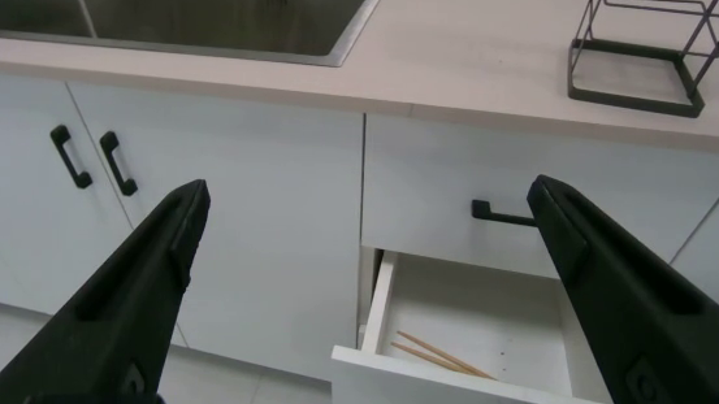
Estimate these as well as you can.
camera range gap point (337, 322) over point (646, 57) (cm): 21
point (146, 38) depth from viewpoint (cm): 94
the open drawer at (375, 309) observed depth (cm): 58
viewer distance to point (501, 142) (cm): 47
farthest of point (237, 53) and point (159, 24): point (159, 24)
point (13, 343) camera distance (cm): 102
